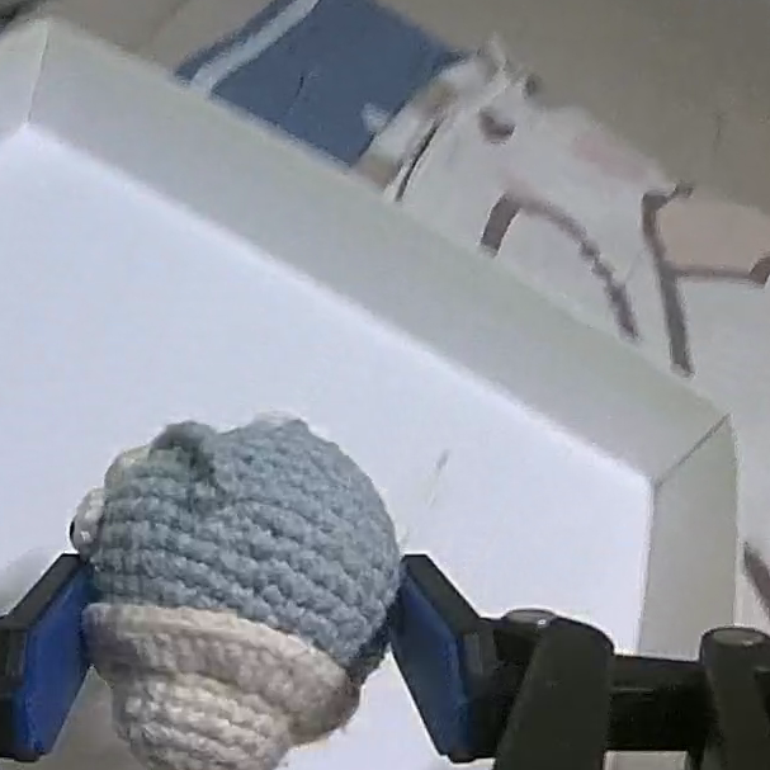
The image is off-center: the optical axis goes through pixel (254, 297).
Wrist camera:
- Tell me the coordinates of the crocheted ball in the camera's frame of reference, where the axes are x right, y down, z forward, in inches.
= -0.1, 1.3, 5.0
